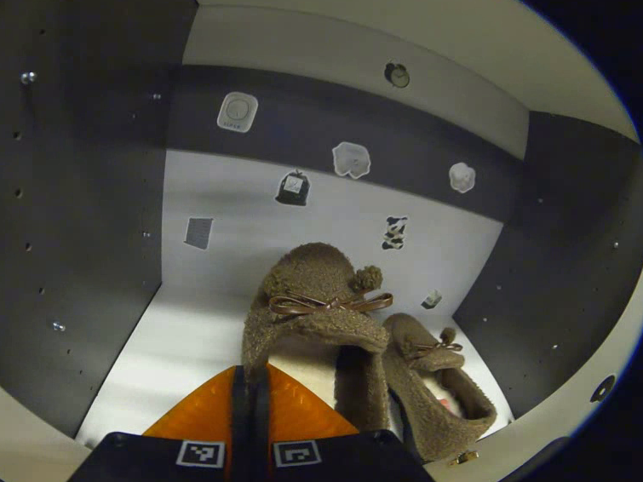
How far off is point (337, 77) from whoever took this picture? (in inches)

11 in

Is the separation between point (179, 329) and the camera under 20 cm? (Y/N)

N

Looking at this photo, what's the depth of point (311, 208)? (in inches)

14 in

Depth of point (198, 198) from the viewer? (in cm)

32 cm

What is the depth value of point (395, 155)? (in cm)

34 cm

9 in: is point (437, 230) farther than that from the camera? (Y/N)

Y

